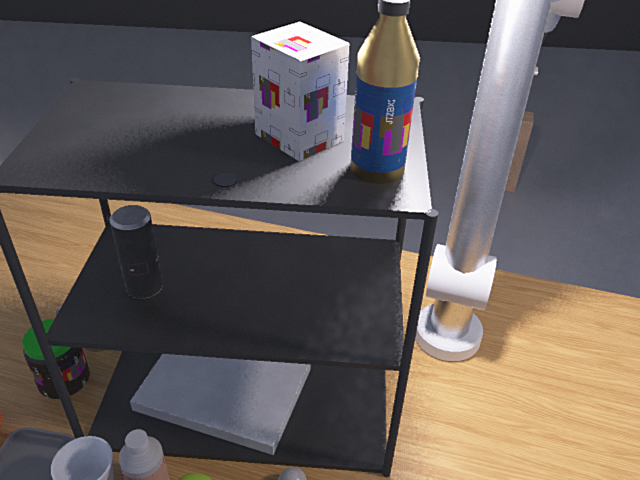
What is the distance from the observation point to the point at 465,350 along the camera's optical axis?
1138 millimetres

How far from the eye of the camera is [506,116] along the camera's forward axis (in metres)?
0.914

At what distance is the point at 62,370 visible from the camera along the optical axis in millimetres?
1026

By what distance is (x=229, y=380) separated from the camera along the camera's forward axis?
1065 mm

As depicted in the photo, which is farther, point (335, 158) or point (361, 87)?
point (335, 158)

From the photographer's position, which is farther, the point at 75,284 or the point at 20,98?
the point at 20,98

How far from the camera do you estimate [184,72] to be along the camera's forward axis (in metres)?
3.566

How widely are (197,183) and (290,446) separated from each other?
51.1 centimetres

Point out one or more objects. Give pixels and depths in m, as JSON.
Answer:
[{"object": "bottle", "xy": [142, 458], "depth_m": 0.871}]

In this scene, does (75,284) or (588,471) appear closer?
(75,284)

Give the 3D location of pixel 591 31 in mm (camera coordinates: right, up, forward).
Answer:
(1710, 1313, 3928)

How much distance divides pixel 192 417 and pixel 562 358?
2.241 ft

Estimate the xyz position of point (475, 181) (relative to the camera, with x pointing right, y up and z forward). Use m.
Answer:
(0.243, 0.091, 0.975)

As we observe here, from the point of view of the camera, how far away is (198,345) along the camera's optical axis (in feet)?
2.728

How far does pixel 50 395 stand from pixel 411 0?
11.388 feet

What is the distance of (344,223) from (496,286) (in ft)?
4.065

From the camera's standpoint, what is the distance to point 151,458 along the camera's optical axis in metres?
0.879

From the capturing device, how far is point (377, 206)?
2.167 ft
